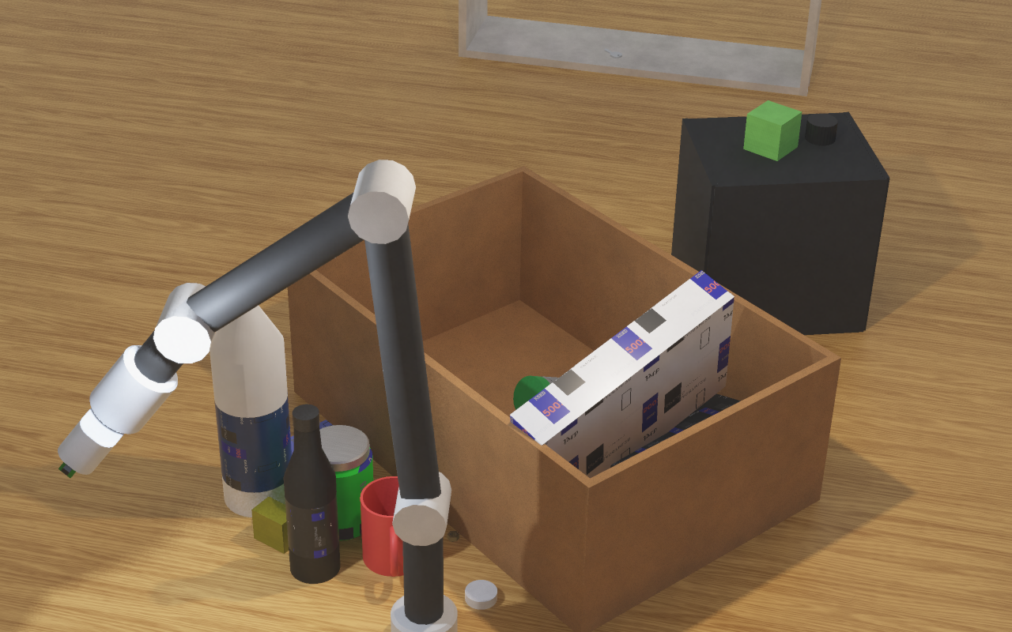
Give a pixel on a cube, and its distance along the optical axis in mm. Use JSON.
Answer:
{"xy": [772, 130], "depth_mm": 2355}

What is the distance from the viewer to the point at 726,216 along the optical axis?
2.336 metres

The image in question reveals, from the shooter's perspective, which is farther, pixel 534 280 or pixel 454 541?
pixel 534 280

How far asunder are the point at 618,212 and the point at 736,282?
39.8cm

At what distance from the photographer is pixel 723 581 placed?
2.026 meters

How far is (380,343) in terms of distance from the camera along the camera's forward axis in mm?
1710

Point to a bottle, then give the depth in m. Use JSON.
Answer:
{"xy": [311, 503], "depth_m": 1.943}

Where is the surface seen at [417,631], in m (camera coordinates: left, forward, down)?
(0.099, 1.897, 0.352)

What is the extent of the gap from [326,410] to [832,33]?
1.556 meters

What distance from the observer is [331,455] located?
2.017 m

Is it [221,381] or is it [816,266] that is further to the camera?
[816,266]

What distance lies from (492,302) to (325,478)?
2.025 ft

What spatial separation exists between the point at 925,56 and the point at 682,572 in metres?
1.601

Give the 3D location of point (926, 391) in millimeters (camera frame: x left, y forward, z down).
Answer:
(-581, 2353, 104)

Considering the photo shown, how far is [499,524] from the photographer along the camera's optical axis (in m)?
2.003

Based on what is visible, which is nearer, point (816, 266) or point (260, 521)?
point (260, 521)

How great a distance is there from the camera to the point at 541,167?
2.876 meters

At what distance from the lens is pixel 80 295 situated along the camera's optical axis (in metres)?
2.524

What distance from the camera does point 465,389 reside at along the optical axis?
1966mm
